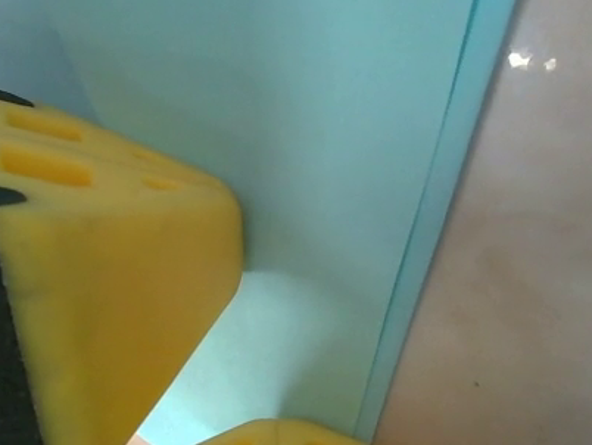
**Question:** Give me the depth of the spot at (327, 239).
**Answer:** 3.2 inches from the camera.

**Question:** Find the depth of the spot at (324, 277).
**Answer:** About 3.2 inches.

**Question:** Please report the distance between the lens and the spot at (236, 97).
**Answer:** About 3.2 inches.

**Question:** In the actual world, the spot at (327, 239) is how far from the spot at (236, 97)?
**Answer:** The distance is about 0.9 inches.

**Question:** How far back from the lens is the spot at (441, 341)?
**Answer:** Its depth is about 3.0 inches.

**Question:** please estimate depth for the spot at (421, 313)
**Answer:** That's 3.0 inches.

